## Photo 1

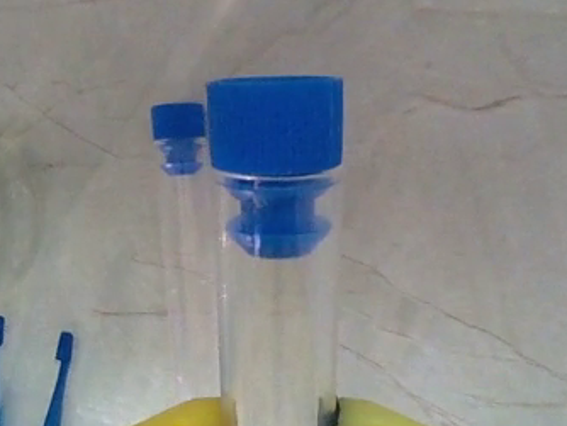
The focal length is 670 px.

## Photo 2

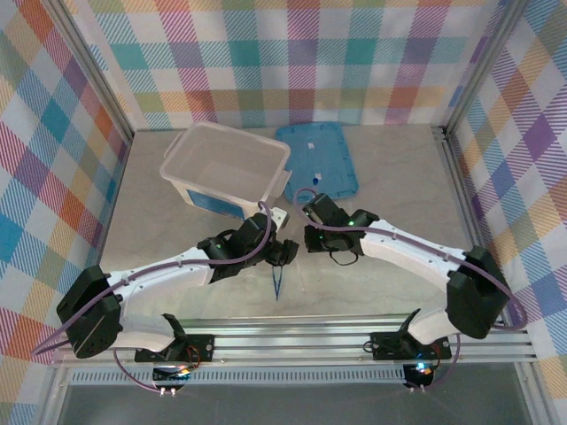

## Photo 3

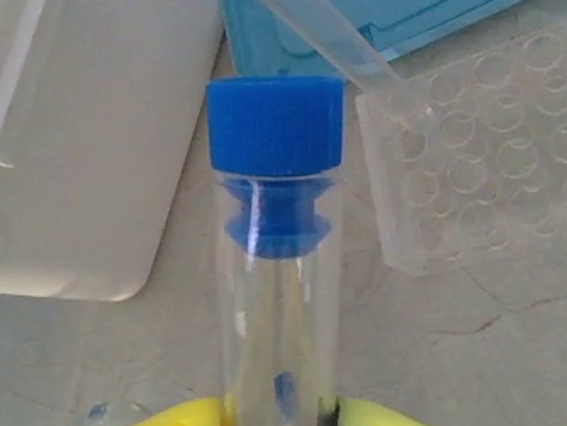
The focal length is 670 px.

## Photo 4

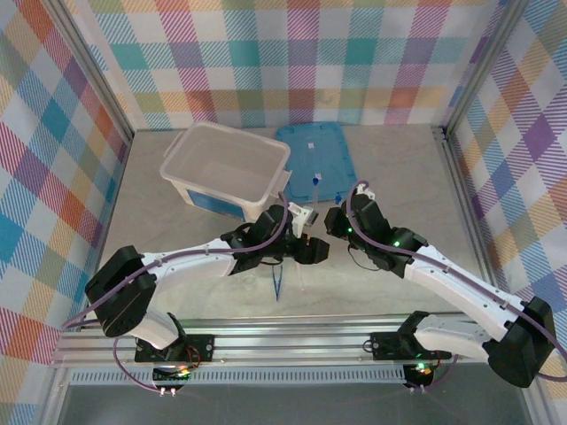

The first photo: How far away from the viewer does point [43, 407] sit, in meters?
0.217 m
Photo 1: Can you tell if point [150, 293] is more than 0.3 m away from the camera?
No
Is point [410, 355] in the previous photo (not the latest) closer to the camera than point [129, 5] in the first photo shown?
No
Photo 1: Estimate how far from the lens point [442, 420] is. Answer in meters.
0.190 m
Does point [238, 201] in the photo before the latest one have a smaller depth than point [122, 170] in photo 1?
Yes
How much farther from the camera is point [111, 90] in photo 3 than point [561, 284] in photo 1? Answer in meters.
0.123 m
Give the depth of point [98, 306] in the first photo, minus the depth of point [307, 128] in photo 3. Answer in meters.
0.138 m
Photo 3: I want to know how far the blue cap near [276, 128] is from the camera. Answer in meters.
0.072 m
